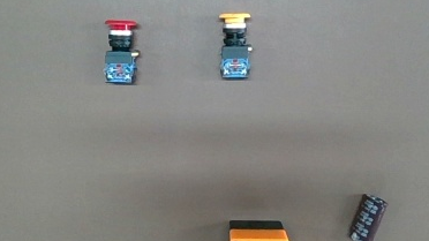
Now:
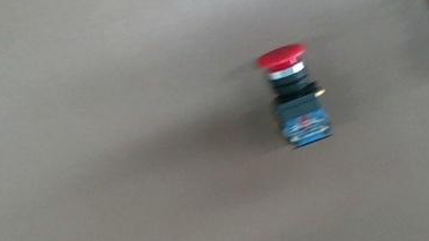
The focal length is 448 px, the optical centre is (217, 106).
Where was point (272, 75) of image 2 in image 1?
[111, 31]
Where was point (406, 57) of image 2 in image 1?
[198, 58]
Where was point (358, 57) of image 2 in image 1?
[170, 46]
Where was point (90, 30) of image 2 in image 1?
out of view
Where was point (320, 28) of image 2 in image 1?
[153, 19]
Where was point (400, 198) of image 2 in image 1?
[166, 148]
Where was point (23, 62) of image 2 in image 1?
out of view
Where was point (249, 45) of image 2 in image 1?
[108, 12]
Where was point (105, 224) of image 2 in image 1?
out of view
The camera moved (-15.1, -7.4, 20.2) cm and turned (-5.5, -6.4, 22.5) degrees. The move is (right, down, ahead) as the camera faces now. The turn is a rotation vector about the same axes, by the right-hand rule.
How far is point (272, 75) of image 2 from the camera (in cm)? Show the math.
In image 1: (111, 31)
Lens distortion: small
Corrected for the turn = (111, 31) rotated by (5.5, 6.4, -22.5) degrees = (132, 26)
Parallax in x = 132 - 272 = -140 px
Pixels from centre = 132 - 217 = -85 px
Depth = (focal length × move right - pixels from centre × move ahead) / parallax = (448 × (-15.1) - (-85) × 20.2) / (-140) = (-6764.8 - (-1717)) / (-140) = -5047.8 / (-140) = 36.1 cm
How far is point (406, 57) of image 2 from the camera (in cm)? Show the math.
In image 1: (198, 58)
Lens distortion: small
Corrected for the turn = (198, 58) rotated by (5.5, 6.4, -22.5) degrees = (221, 16)
Parallax in x = 221 - 406 = -185 px
Pixels from centre = 221 - 217 = 4 px
Depth = (focal length × move right - pixels from centre × move ahead) / parallax = (448 × (-15.1) - 4 × 20.2) / (-185) = (-6764.8 - 80.8) / (-185) = -6845.6 / (-185) = 37.0 cm
